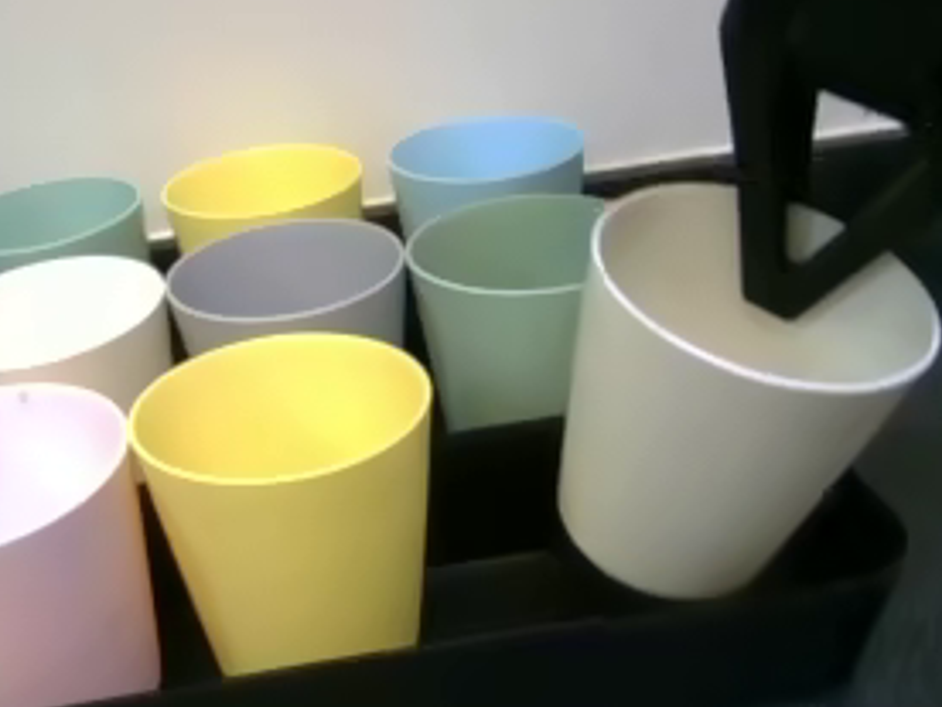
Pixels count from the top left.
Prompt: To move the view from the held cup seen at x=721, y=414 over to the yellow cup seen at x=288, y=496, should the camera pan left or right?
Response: left

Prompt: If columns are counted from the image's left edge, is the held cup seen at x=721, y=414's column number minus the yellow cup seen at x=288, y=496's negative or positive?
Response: positive

